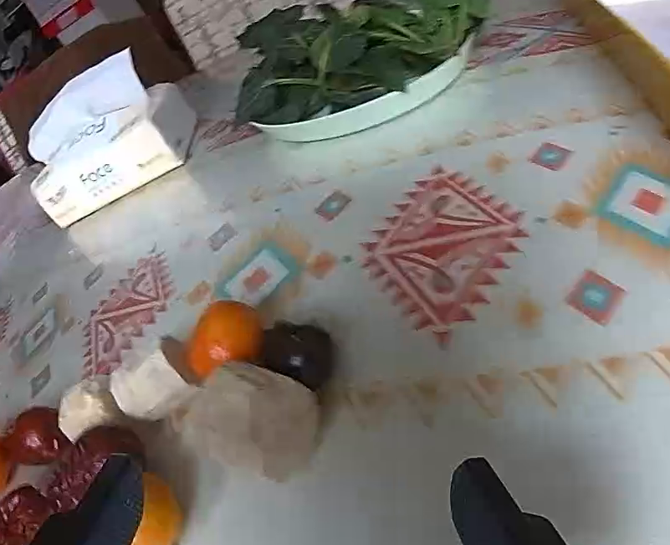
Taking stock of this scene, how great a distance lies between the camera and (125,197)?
407mm

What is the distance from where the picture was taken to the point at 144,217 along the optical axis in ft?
1.19

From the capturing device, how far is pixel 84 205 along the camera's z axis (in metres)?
0.41

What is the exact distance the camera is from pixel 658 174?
189 mm

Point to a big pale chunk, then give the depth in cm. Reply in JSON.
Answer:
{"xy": [262, 419], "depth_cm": 14.6}

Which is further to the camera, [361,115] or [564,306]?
[361,115]

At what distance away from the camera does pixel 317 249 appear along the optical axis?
0.24 m

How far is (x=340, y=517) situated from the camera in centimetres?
14.6

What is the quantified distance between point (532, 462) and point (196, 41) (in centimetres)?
86.5

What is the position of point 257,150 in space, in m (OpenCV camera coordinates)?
(-0.054, -0.087, 0.356)

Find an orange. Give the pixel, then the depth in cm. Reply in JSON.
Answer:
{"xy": [157, 528], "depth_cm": 14.4}

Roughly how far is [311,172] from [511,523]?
247mm

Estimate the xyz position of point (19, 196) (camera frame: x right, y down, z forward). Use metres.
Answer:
(-0.452, -0.122, 0.639)

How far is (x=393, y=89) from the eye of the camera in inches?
10.91

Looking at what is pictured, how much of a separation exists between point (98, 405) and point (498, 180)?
0.665 feet

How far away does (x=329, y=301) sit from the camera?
0.22 metres

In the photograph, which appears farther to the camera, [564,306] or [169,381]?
[169,381]

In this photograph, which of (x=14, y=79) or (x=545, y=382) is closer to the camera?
(x=545, y=382)

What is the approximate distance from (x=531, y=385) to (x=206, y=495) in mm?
120
